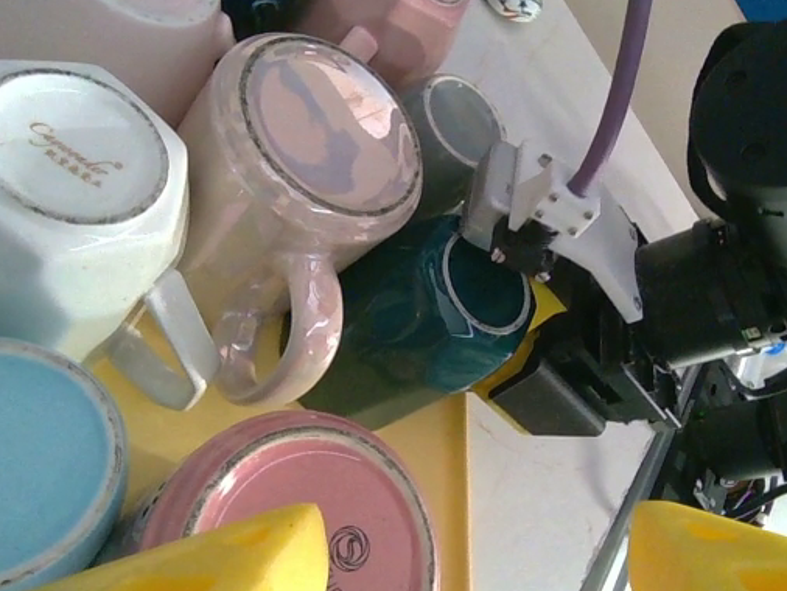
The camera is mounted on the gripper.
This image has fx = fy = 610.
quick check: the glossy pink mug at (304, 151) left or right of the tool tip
left

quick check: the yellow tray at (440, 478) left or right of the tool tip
left

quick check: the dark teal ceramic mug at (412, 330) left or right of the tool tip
left

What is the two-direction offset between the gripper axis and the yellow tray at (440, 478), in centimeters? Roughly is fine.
2cm left, 16cm down

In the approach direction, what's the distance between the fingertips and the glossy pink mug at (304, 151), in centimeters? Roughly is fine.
14cm

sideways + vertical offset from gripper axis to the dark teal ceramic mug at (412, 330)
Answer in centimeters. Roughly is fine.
2cm left, 5cm down

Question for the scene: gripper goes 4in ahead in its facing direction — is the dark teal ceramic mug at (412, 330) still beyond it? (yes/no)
yes

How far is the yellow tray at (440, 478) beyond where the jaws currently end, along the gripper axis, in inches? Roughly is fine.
8in

